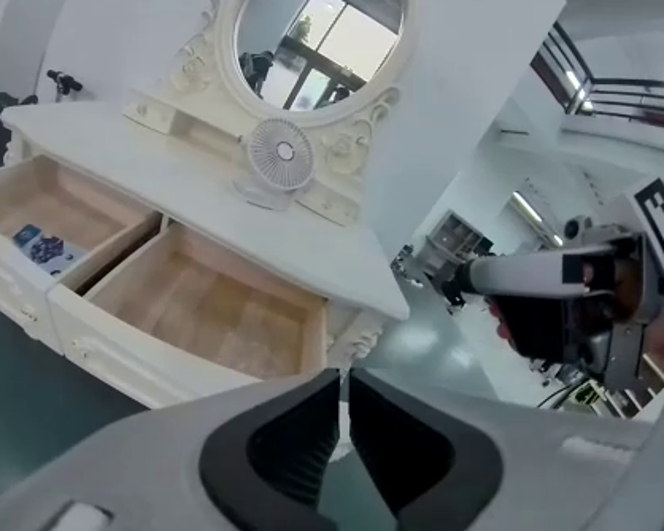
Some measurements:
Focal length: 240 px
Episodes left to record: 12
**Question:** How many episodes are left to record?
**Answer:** 12 episodes

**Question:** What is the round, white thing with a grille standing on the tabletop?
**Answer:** It is a small white fan.

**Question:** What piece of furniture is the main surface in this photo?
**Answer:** It is a white dressing table with carved decoration.

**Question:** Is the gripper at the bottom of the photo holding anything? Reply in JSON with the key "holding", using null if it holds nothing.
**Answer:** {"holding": null}

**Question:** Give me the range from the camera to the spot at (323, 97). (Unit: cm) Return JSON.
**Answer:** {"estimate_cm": 62}

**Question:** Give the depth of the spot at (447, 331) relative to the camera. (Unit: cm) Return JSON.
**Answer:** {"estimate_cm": 245}

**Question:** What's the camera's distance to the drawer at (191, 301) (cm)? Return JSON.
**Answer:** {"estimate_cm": 38}

